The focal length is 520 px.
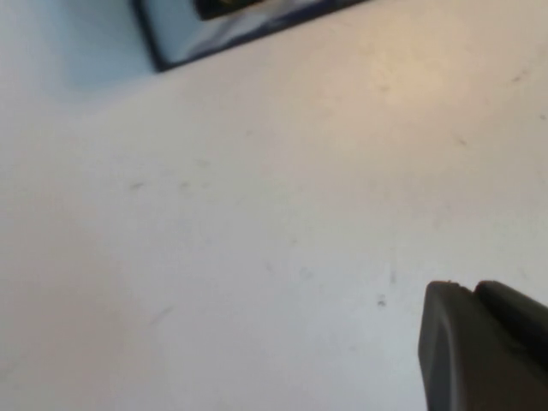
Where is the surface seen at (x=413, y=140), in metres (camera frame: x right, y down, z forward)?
(0.052, -0.026, 0.190)

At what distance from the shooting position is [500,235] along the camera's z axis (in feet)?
0.659

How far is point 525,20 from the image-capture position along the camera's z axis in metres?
0.217

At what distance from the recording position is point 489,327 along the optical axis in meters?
0.090

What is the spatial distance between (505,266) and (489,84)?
72 millimetres

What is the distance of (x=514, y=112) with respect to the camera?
0.688ft

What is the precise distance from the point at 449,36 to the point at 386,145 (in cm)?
5.3

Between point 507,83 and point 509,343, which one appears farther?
point 507,83

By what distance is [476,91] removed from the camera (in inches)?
7.98

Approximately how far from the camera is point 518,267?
20.3 centimetres

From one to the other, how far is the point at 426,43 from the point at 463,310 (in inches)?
5.16

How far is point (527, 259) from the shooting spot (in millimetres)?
207

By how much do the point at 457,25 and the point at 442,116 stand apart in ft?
0.123

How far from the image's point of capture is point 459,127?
0.198 metres

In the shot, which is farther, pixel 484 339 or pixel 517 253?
pixel 517 253

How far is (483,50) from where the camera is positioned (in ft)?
0.676

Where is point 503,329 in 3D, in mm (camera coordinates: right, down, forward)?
(40, 20, 90)

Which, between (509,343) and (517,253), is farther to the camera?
(517,253)

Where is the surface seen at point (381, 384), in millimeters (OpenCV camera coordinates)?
(37, 58, 175)

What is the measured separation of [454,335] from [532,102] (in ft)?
0.529
